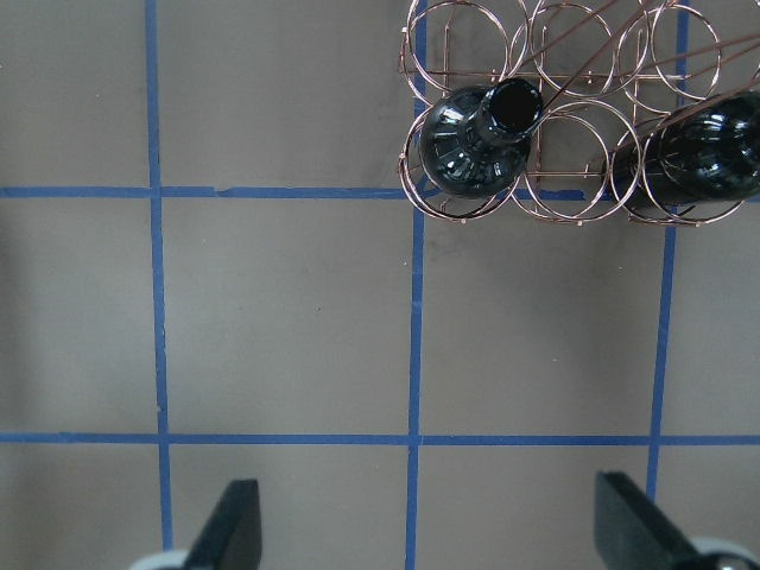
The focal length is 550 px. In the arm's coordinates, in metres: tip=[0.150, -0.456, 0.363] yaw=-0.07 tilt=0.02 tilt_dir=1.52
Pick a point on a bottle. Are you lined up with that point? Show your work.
Bottle: pixel (457, 163)
Going straight down, the gripper lands at: (397, 319)
Offset right in the picture ≈ 0.037 m
Offset up in the picture ≈ 0.121 m
Picture right, in the arm's axes = (cos(yaw), sin(yaw)) = (cos(-0.07), sin(-0.07)) = (0.998, -0.070)
Picture up, in the arm's axes = (-sin(yaw), cos(yaw)) = (0.070, 0.998)
Move = offset right × picture right + offset up × picture up = 0.037 × (0.998, -0.070) + 0.121 × (0.070, 0.998) = (0.045, 0.118) m
Target = tip + move = (0.150, -0.456) + (0.045, 0.118) = (0.195, -0.338) m
Length of the move = √(0.045² + 0.118²) = 0.126 m
Lined up (within 0.02 m)? 0.126 ≥ 0.02, so no
